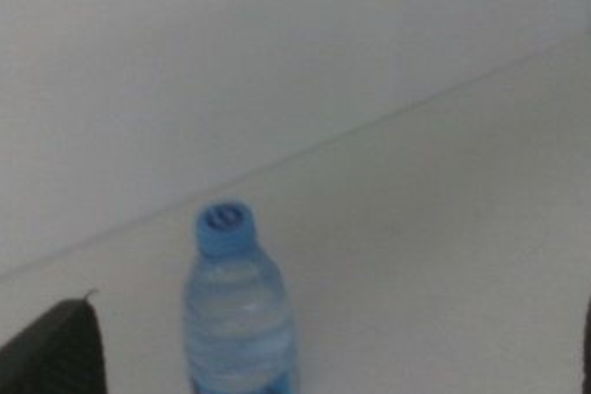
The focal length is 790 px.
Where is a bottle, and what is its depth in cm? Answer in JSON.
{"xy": [239, 326], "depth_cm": 42.8}
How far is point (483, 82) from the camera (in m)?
0.790
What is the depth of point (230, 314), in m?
0.423
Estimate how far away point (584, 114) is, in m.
0.736
